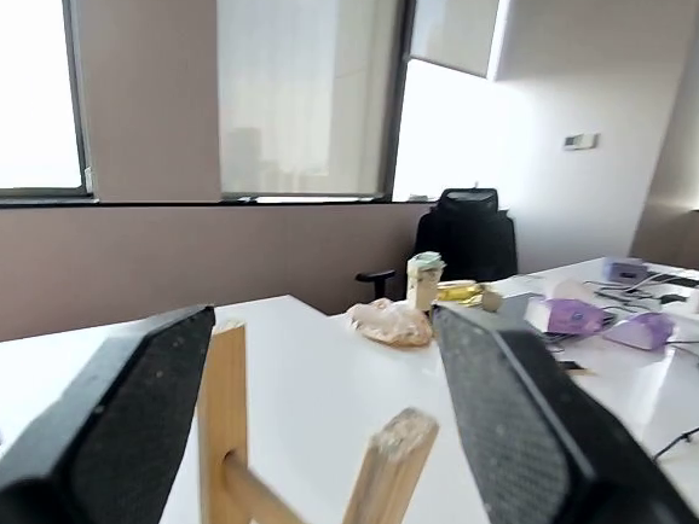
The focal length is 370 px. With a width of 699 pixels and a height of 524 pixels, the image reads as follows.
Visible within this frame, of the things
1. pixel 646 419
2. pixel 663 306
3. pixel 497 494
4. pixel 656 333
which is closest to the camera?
pixel 497 494

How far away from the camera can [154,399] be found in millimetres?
68

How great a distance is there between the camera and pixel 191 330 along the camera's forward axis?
0.086 m

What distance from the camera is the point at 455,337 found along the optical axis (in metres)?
0.087

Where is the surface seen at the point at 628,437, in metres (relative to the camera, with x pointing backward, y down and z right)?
(-0.054, 0.026, 0.041)

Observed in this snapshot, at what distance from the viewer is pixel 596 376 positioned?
26.00 inches

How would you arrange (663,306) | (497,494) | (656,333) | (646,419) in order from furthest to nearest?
(663,306), (656,333), (646,419), (497,494)

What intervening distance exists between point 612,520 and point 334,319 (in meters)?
0.827

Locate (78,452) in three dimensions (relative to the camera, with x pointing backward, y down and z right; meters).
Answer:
(-0.050, 0.028, -0.039)

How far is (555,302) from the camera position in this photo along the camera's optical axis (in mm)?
810

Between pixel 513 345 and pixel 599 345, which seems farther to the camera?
pixel 599 345

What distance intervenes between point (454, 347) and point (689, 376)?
2.775ft

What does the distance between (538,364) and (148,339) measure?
7.4 cm

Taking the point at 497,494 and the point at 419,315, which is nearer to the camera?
the point at 497,494

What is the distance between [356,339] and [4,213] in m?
1.107

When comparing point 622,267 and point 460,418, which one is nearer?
point 460,418

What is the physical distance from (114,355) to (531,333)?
0.266ft

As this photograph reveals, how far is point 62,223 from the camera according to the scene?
3.729 ft

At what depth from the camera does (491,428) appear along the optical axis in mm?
70

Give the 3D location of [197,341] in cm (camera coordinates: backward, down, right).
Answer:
(-8.9, 2.0, -3.8)

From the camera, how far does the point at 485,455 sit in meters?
0.072

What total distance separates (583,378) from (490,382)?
717mm

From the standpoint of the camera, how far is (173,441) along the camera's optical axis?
0.244 ft
